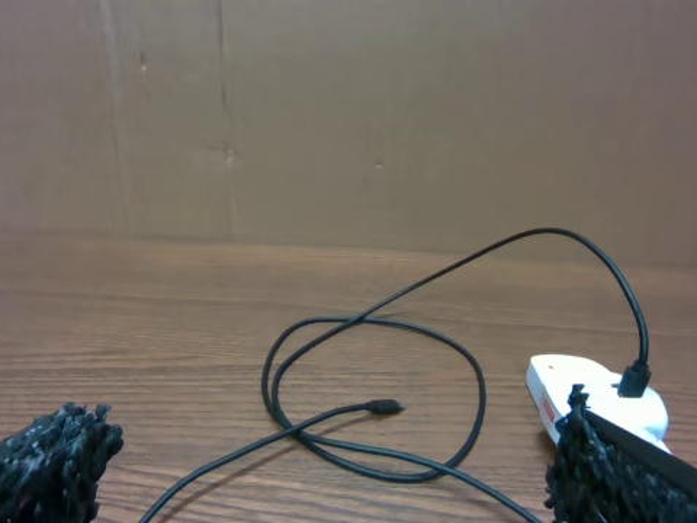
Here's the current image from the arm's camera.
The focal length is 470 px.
Does forward motion of 7cm put the gripper's fingertips on the near side of the point level with the small black connector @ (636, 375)? Yes or no?
Yes.
Looking at the picture, are the fingertips to the right or to the left of the white adapter?
Left.
Give the sideways direction in the photo in which the small black connector must be moved to align with the gripper.
Left.
